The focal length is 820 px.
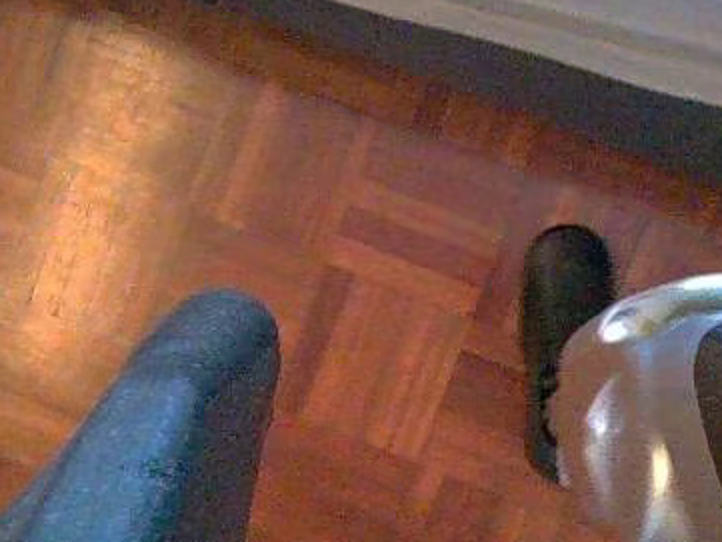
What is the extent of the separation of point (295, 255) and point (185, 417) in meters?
0.620

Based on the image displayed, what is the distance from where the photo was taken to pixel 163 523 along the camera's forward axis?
0.205 feet

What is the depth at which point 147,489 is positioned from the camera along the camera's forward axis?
64mm

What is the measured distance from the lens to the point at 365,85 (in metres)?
0.675

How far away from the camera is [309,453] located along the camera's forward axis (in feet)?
2.286

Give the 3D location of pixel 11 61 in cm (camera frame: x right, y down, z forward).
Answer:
(-29.5, -17.7, 71.7)

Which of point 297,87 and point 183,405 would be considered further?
point 297,87

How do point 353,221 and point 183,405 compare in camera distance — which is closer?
point 183,405

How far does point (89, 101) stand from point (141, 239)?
124 millimetres

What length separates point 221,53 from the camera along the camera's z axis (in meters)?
0.690

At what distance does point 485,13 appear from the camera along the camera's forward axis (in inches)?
15.03

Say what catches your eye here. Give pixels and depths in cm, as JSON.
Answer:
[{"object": "parquet floor", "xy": [89, 223], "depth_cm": 71.3}]

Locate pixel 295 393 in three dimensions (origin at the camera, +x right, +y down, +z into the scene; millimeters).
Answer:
(-56, 106, 697)

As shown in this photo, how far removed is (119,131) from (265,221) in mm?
145

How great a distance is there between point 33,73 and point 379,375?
38.9 cm

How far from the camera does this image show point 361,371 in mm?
687

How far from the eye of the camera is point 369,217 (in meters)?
0.680
